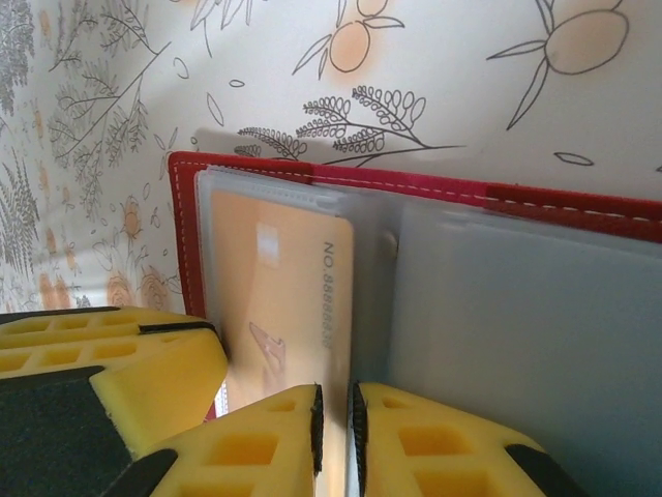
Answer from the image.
1. How long is a straight line from the fingertips to the orange credit card located at (x=280, y=281)?
3.2 cm
